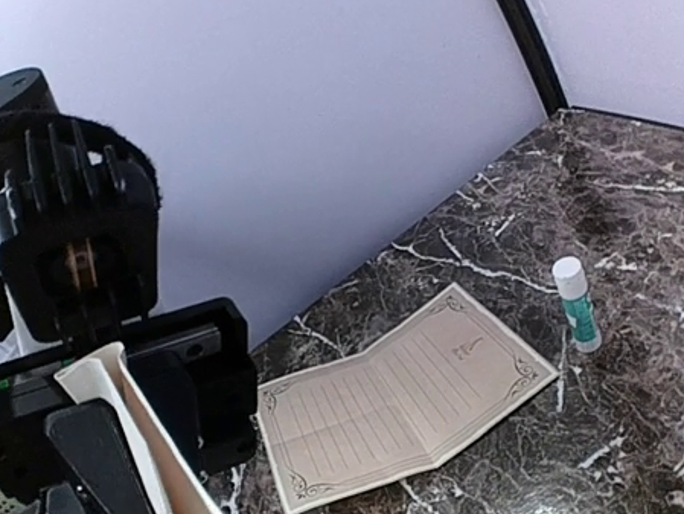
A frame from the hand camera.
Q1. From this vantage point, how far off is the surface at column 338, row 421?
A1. Around 47.0 cm.

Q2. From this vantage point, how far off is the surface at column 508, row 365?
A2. Around 43.9 cm.

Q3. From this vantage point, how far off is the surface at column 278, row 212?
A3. Around 67.7 cm.

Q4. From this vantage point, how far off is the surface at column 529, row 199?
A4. Around 61.1 cm.

